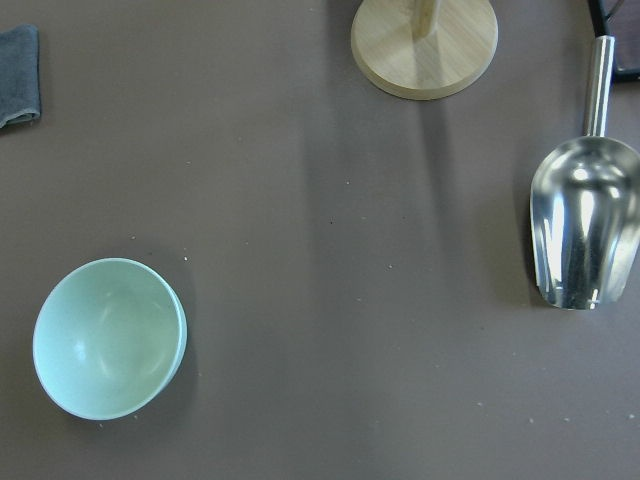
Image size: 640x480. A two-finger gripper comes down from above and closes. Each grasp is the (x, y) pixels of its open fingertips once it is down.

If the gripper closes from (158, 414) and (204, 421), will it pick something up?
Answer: No

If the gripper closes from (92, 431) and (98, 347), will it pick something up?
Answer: Yes

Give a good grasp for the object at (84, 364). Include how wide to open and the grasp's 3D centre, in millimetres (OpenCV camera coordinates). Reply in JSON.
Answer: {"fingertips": [[126, 307], [134, 253]], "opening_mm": 51, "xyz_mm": [-177, 39, 429]}

